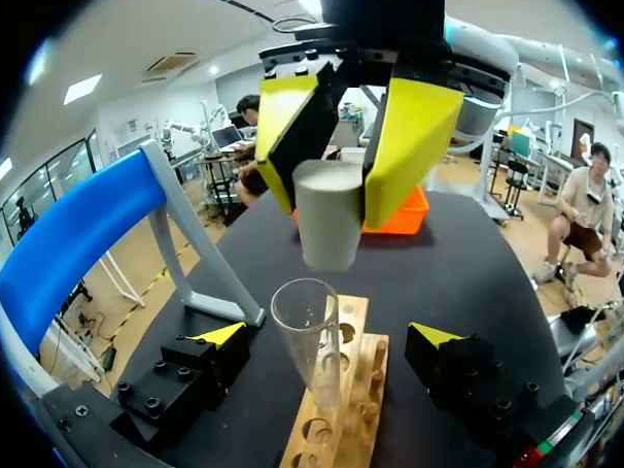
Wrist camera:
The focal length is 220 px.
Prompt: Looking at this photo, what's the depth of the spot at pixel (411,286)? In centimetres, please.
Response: About 31.5 centimetres from the camera.

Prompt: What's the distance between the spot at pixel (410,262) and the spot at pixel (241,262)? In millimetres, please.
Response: 322 millimetres or so.

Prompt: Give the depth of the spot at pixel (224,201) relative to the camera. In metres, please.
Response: It's 2.446 metres away.

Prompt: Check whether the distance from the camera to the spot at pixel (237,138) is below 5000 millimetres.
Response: Yes

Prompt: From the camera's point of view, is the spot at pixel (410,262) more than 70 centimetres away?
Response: No

